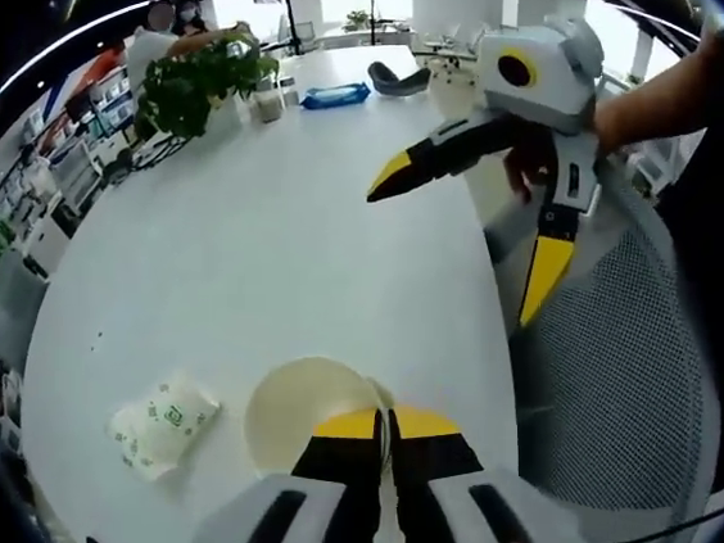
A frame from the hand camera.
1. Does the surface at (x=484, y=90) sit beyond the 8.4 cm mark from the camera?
Yes.
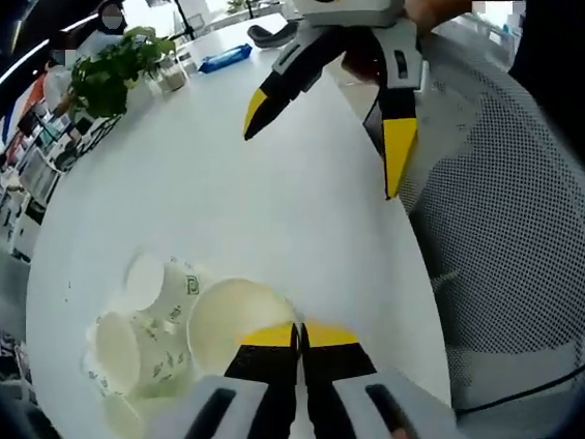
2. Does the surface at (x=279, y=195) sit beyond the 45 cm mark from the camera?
No.
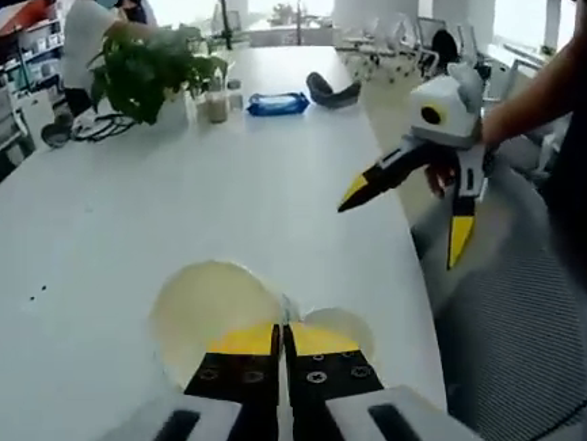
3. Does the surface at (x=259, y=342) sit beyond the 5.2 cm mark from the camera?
Yes.
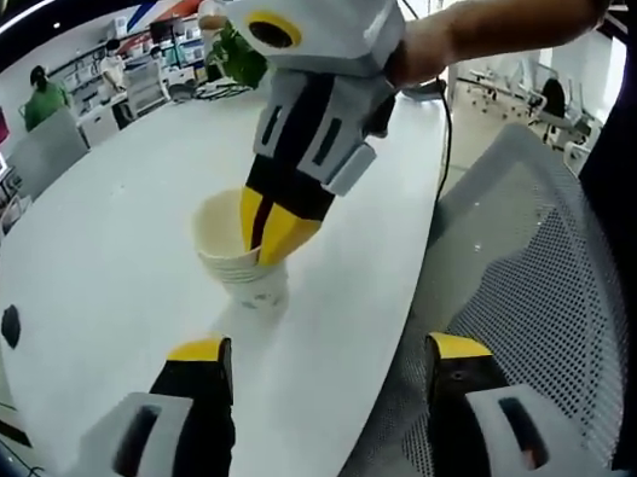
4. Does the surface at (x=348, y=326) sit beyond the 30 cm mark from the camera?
No.
